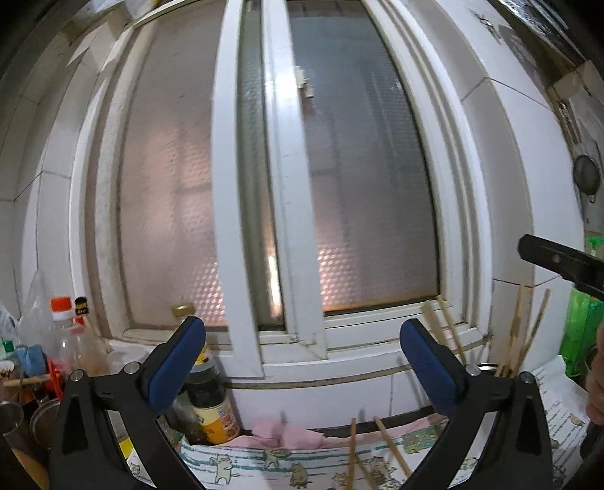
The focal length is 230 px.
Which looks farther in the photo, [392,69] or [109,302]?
[392,69]

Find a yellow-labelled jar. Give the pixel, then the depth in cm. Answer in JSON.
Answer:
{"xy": [211, 407], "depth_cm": 24.9}

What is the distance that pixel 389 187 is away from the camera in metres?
0.39

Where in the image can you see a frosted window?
(361, 188)

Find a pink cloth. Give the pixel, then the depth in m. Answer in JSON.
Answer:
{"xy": [287, 434], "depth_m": 0.267}

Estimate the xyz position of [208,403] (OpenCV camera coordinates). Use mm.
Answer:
(-125, 208, 248)

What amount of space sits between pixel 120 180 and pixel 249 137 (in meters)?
0.28

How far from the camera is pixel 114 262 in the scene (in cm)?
34.2

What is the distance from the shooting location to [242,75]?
1.048ft

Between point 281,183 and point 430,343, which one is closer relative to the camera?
point 430,343

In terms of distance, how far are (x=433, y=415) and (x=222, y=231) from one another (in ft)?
1.42

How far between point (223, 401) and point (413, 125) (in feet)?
1.92

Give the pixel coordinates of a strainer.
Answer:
[587,177]

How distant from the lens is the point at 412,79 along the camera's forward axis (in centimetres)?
34.7

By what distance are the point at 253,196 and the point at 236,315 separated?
0.17 metres

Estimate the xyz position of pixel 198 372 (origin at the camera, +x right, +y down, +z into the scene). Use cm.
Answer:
(-13.1, 15.7, 24.9)

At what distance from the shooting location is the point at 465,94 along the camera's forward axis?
0.875 feet

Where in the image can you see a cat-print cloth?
(242, 464)

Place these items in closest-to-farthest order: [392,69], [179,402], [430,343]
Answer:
[430,343]
[179,402]
[392,69]

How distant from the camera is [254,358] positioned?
12.19 inches

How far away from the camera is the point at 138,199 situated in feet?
1.12

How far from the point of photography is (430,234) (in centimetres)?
38.9
